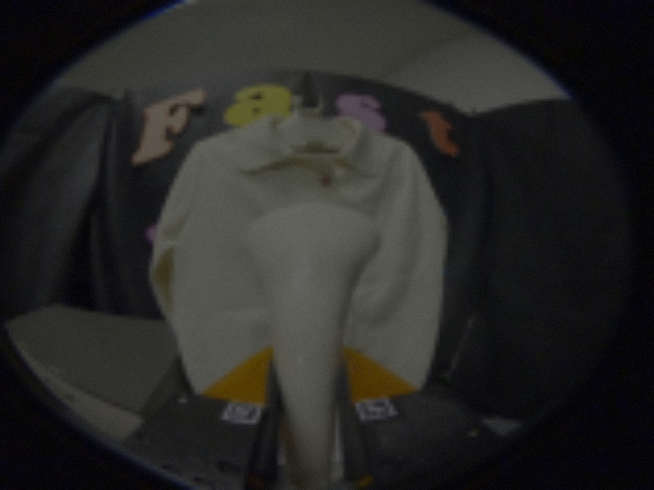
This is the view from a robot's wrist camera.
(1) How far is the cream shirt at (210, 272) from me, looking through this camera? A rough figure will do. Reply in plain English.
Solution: Roughly 25 cm from the viewpoint.
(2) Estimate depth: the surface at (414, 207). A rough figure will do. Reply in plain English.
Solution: Approximately 34 cm.
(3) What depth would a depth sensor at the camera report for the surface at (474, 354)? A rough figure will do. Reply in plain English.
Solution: The surface at (474, 354) sits about 79 cm away.
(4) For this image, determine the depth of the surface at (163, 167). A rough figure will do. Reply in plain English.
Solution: Depth: 51 cm.
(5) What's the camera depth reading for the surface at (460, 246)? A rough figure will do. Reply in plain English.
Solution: 75 cm.
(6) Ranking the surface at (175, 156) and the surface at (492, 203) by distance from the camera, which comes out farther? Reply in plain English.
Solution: It would be the surface at (492, 203).
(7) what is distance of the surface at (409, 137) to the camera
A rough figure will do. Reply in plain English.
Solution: Somewhere near 72 cm.
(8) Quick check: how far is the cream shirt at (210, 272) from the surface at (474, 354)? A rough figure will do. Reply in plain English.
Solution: It's about 118 cm.
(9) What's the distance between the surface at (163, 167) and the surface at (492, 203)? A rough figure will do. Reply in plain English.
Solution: The distance is about 127 cm.
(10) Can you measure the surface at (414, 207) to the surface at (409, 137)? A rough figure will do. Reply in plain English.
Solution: Looks like 57 cm.
